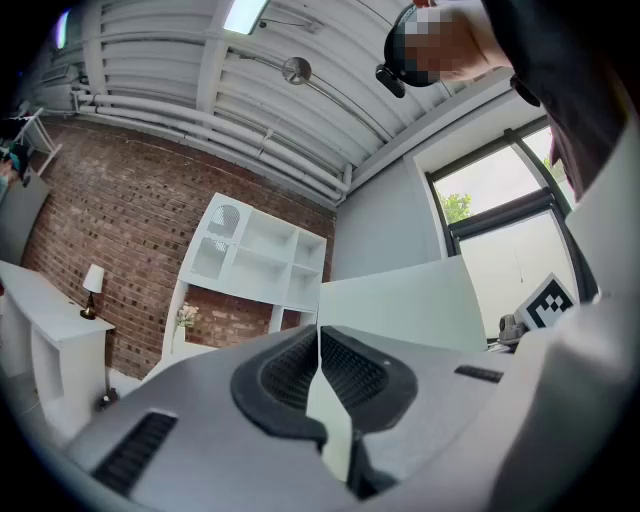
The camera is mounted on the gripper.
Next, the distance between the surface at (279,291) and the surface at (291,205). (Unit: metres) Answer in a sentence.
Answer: The straight-line distance between the surface at (279,291) and the surface at (291,205) is 1.05 m.
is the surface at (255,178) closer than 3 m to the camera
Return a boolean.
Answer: true
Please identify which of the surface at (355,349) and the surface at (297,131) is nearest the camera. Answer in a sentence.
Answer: When the surface at (355,349) and the surface at (297,131) are compared by distance to the camera, the closer is the surface at (355,349).
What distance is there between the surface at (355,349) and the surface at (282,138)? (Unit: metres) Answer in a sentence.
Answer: Measured in 3D, the distance from the surface at (355,349) to the surface at (282,138) is 2.05 m.
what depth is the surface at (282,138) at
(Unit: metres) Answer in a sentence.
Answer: The surface at (282,138) lies at roughly 1.48 m from the camera.
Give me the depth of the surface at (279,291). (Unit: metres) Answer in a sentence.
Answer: The distance between the lens and the surface at (279,291) is 1.13 m.
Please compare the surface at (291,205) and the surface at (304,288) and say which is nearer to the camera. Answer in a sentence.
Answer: Depth-wise, of the surface at (291,205) and the surface at (304,288), the nearer is the surface at (304,288).
